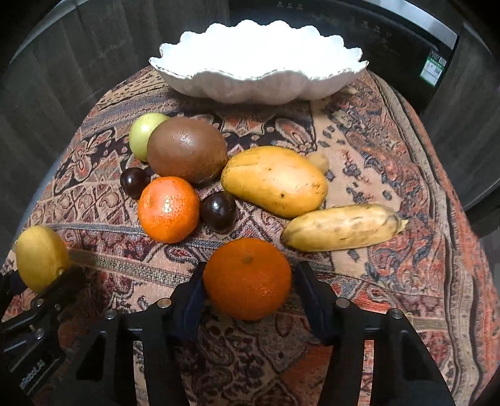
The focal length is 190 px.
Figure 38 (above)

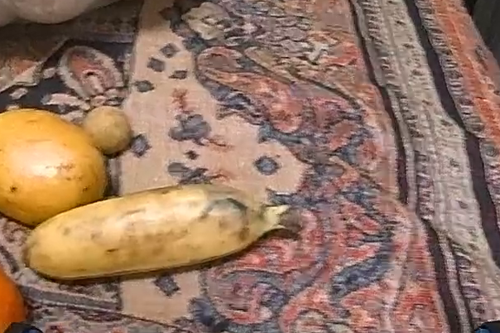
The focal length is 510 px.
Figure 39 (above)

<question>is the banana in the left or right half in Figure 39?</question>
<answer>Left.</answer>
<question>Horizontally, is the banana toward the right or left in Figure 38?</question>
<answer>Right.</answer>
